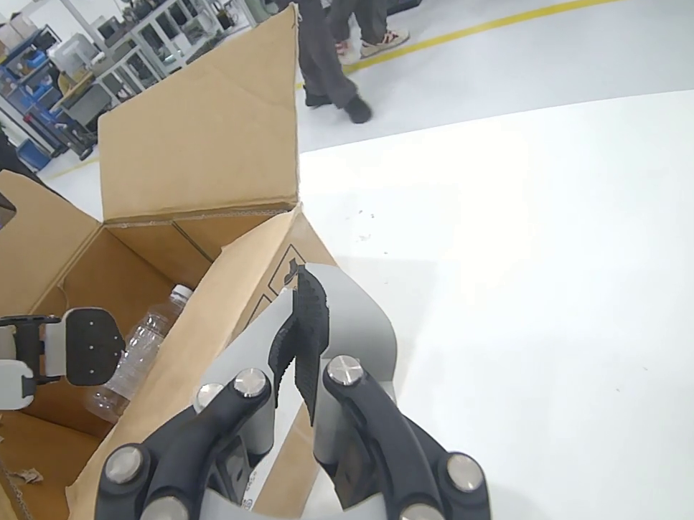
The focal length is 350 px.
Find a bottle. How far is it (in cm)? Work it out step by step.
Location: (108, 400)
Edge pixels: (98, 416), (182, 286)
Size in the image = sqrt((182 - 98)**2 + (416 - 286)**2) = 155 px
Physical size ~ 18.1 cm
Depth = focal length * physical size / size in the image = 350 * 18.1 / 155 = 40.9 cm
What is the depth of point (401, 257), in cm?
35.9
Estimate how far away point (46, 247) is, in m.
0.382
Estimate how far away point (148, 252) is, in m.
0.430
